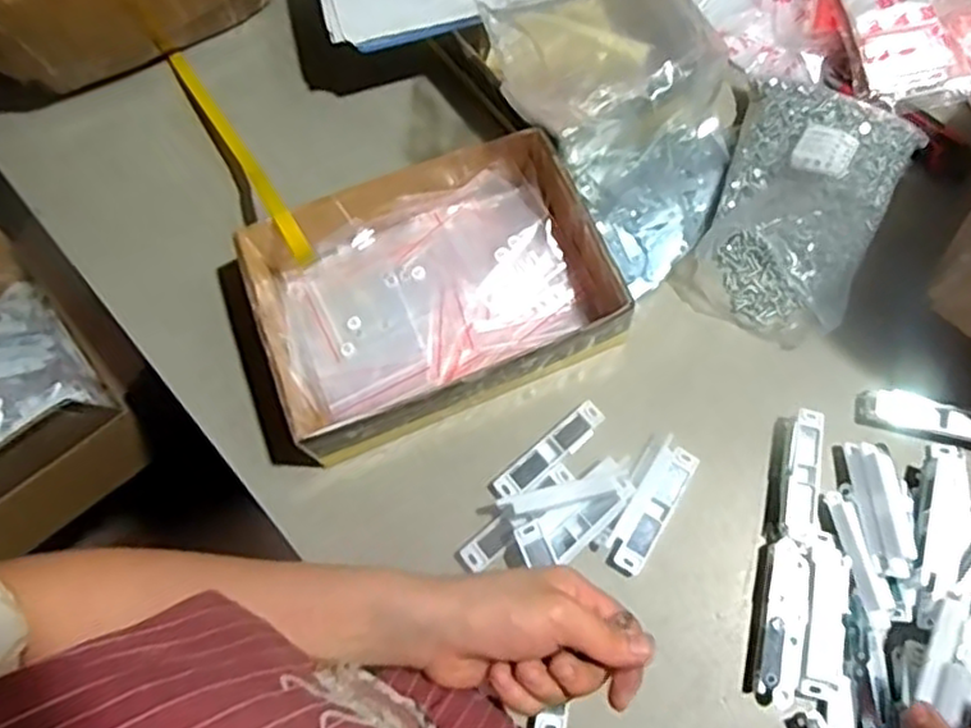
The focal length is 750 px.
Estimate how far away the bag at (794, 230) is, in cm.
62.3
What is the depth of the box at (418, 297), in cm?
57.7
